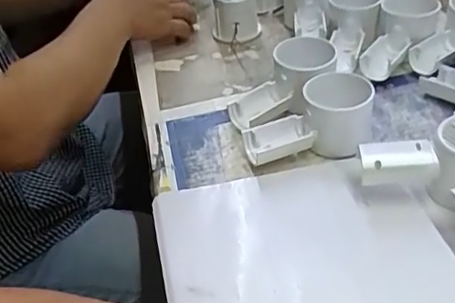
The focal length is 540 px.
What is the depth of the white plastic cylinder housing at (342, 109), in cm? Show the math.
Opposite edges: (338, 72), (338, 158)
Actual span: about 7.5 cm
Apparent span = 158 - 72 = 86 px
Distance = focal length * actual span / apparent span = 540 * 7.5 / 86 = 47.1 cm
